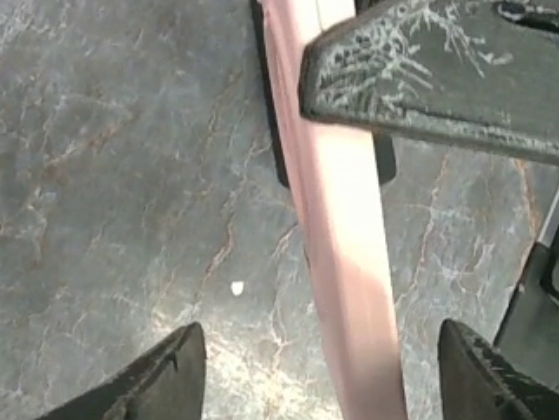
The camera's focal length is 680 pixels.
**Say whether the point at (190, 198) sits closer to the lens than the point at (473, 122) does.
Options: No | Yes**
No

**Tell me the distance from the viewpoint to the point at (98, 21).
Options: 0.342 metres | 0.076 metres | 0.725 metres | 0.162 metres**
0.342 metres

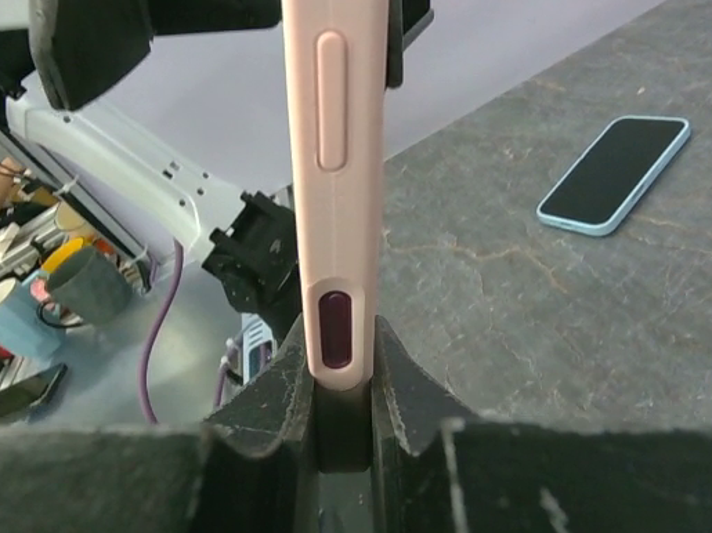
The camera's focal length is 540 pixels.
**Say whether the point at (372, 196) sits closer to the lens than the point at (118, 417) does.
Options: Yes | No**
Yes

**Tell me the distance from the viewpoint to the point at (687, 410).
Options: 0.335 metres | 0.237 metres**
0.335 metres

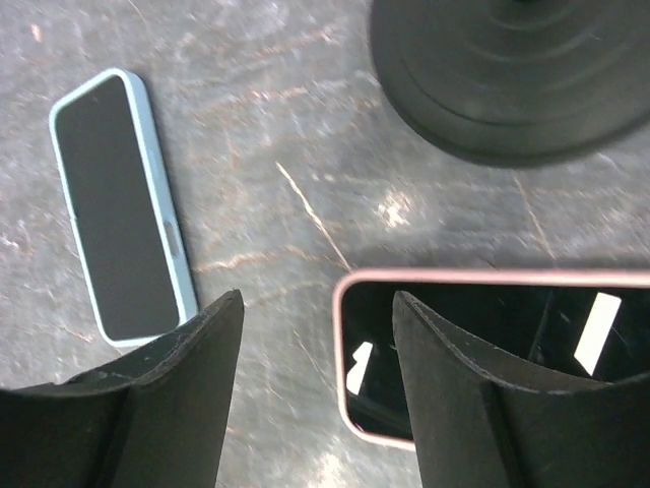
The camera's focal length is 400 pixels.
**Say whether the point at (524, 56) sits closer to the lens than the point at (21, 344) does.
Options: Yes | No**
Yes

**Tell me the distance from the viewpoint to the point at (591, 93).
Options: 0.126 metres | 0.185 metres | 0.059 metres | 0.086 metres**
0.126 metres

